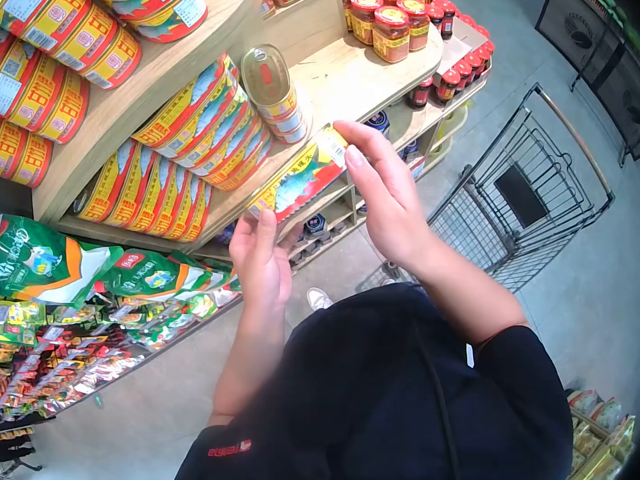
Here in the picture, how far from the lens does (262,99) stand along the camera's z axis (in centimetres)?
36.4

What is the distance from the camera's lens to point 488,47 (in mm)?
651

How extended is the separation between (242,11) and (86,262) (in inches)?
13.50

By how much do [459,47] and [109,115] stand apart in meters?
0.96

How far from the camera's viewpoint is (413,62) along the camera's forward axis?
19.02 inches

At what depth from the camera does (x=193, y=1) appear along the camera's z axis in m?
0.16

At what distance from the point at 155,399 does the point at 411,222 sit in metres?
2.28

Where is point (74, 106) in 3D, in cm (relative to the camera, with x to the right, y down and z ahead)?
(-24.0, -14.1, 17.6)

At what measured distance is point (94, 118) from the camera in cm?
19.0

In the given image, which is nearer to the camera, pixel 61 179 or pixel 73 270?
pixel 61 179

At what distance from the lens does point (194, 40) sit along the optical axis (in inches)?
7.21

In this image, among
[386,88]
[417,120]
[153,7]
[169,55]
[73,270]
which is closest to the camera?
[153,7]

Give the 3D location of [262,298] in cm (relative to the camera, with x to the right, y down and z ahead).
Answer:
(-6.6, 6.9, 31.9)

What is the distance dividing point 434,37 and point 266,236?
59.4cm

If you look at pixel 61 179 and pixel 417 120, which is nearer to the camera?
pixel 61 179

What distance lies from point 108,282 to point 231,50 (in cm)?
45.8

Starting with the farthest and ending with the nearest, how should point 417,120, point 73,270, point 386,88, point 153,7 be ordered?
point 417,120 → point 386,88 → point 73,270 → point 153,7

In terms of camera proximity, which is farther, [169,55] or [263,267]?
[263,267]

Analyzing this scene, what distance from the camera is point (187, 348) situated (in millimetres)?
1640

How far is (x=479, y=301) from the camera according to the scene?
261 millimetres

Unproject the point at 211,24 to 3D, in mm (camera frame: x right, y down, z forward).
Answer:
(-86, -197, 183)

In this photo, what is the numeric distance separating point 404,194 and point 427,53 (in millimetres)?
485

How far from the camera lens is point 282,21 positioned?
39.1cm
